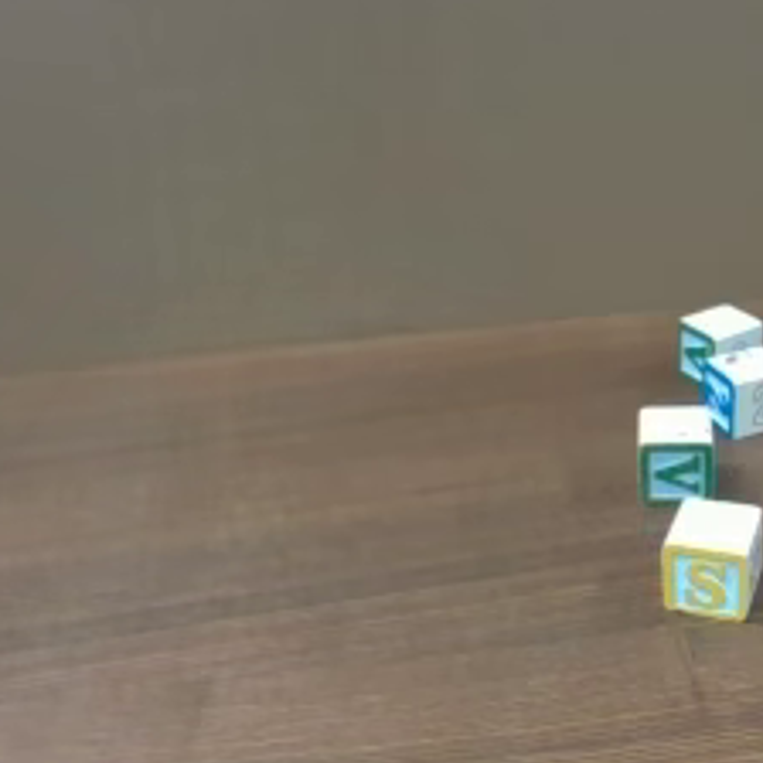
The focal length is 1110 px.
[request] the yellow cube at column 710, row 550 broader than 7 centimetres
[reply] no
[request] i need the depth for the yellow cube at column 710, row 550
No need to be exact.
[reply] 38 centimetres
